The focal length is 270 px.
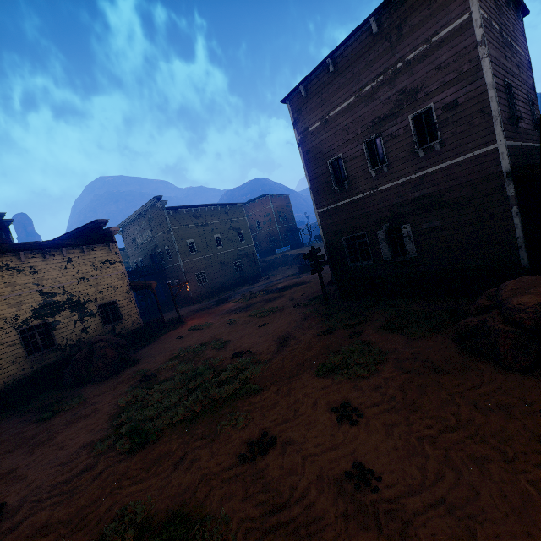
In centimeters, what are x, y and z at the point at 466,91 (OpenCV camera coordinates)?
(631, -577, 873)

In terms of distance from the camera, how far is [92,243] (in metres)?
17.0

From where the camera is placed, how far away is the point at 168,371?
1153 cm

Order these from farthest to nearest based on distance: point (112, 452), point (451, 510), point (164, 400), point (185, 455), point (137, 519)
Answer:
point (164, 400), point (112, 452), point (185, 455), point (137, 519), point (451, 510)

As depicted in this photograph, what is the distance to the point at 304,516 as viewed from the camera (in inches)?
150

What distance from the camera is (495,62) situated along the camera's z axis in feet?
28.6

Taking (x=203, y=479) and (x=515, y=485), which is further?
(x=203, y=479)

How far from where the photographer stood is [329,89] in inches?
485

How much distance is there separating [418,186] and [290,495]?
35.3 feet

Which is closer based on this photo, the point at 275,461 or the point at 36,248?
the point at 275,461

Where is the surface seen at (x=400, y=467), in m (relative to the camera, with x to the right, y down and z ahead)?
(1.98, 3.01, 4.13)

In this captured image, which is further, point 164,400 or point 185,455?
point 164,400

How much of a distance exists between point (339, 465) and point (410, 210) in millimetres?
9771

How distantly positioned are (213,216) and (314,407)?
31737 millimetres

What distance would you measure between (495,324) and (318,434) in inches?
184

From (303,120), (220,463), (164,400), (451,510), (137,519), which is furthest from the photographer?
(303,120)

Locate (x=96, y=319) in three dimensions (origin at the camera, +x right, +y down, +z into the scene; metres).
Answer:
(-10.59, 3.01, 16.48)

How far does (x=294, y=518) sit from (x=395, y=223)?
10.7 meters

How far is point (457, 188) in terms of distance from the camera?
31.5ft

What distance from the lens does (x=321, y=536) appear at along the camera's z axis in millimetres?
3492

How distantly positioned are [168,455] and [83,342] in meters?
12.7

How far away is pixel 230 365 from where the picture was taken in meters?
9.92

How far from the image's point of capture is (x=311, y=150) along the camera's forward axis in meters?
14.0
